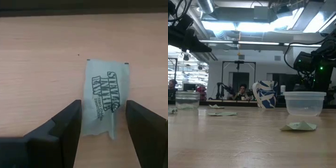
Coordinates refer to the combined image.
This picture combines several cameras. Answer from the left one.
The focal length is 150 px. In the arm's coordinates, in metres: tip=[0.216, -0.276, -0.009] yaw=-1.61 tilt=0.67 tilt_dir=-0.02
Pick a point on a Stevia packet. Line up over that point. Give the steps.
Stevia packet: pixel (105, 95)
Where the gripper would land: (105, 109)
Gap right in the picture: about 0.001 m
Gap up in the picture: about 0.010 m
Picture right, in the arm's axes = (cos(yaw), sin(yaw)) = (cos(-1.61), sin(-1.61)) = (-0.039, -0.999)
Picture up, in the arm's axes = (-sin(yaw), cos(yaw)) = (0.999, -0.039)
Move = gap right * picture right + gap up * picture up = 0.001 * (-0.039, -0.999) + 0.010 * (0.999, -0.039) = (0.010, -0.001) m
Goal = tip + move = (0.216, -0.276) + (0.010, -0.001) = (0.226, -0.277) m
Distance to move = sqrt(0.010^2 + (-0.001)^2) = 0.010 m
Already lined up (within 0.02 m)? 0.010 < 0.02, so yes
